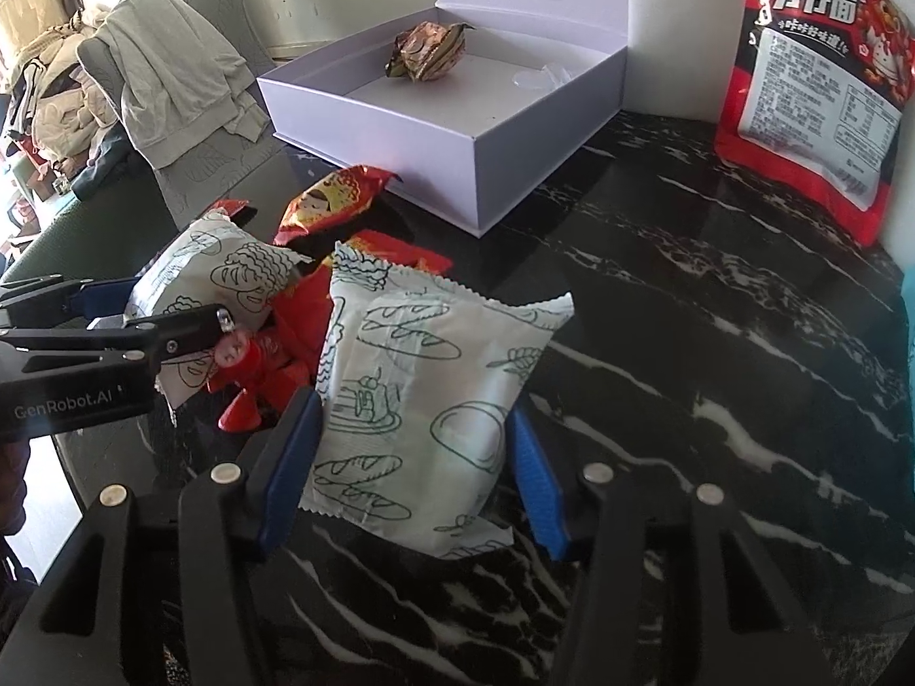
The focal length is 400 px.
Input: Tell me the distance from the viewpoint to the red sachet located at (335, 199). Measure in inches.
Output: Around 8.2in.
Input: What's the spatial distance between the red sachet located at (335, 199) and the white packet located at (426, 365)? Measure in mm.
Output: Straight line: 128mm.
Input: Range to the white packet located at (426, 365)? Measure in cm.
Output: Maybe 11.1cm.
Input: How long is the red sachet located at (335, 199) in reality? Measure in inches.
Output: 2.8in or so.
